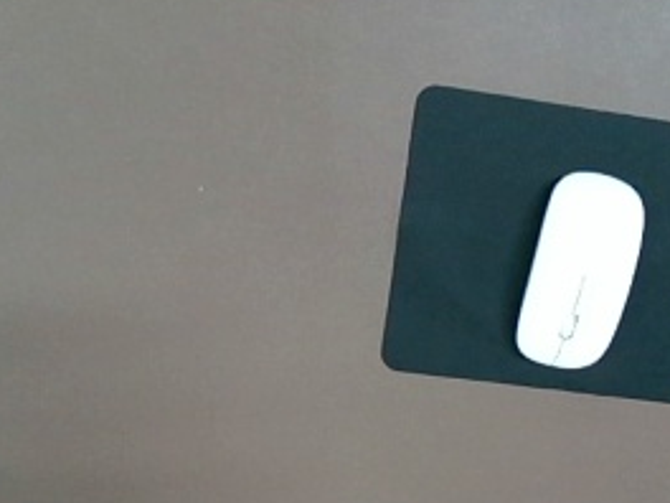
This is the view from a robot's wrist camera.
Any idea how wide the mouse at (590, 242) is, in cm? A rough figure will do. My estimate is 6 centimetres.
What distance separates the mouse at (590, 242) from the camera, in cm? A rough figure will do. That's 55 centimetres.
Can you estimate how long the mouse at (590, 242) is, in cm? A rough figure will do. Estimated 11 centimetres.
